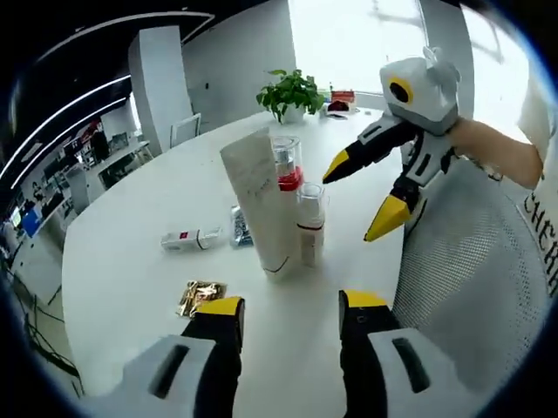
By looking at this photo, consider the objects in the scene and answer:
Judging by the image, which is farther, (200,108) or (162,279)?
(200,108)

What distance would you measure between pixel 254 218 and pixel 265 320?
13.3 cm

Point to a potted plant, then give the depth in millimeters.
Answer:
(292,91), 836 millimeters

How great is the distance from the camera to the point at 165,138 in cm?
217.2

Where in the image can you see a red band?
(289, 184)

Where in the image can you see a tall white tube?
(261, 205)

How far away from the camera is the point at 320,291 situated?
218 millimetres

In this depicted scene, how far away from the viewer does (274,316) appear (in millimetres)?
197

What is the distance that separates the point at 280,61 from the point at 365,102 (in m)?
1.279

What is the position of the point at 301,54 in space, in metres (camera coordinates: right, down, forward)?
(0.236, -2.023, 1.781)

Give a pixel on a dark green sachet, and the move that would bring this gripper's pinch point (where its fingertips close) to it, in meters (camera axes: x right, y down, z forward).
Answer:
[240, 227], offset (-0.075, -0.015, 0.201)

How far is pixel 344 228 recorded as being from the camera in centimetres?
30.2

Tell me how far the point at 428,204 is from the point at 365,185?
169mm

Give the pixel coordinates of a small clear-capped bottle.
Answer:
(311,222)

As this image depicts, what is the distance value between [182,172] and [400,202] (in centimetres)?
66.5

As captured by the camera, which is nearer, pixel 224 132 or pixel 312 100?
pixel 312 100

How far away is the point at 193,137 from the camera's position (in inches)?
51.07

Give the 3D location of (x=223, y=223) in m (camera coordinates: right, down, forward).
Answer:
(-0.116, 0.029, 0.345)

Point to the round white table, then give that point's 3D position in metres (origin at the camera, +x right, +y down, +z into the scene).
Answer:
(130, 261), at (-0.319, 0.111, 0.273)

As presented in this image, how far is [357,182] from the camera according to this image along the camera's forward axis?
0.415 metres

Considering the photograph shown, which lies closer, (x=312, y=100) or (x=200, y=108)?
(x=312, y=100)

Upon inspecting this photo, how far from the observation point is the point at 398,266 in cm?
22.4

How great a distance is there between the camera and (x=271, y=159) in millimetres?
161
